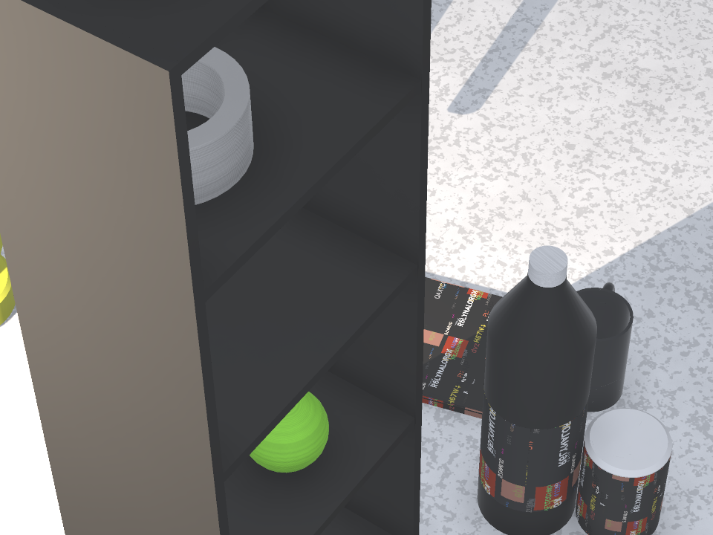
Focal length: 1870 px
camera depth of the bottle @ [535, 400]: 1.50 meters
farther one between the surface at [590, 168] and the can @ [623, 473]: The surface at [590, 168]
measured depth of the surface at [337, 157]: 1.19 meters
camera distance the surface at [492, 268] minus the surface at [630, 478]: 0.31 meters
